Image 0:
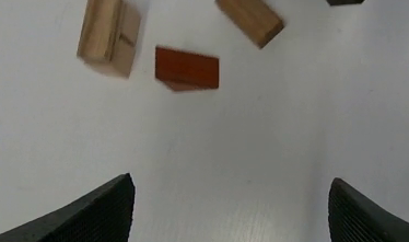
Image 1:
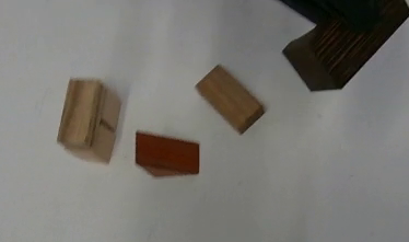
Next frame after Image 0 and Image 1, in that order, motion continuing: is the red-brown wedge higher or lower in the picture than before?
lower
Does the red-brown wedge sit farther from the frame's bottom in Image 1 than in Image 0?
no
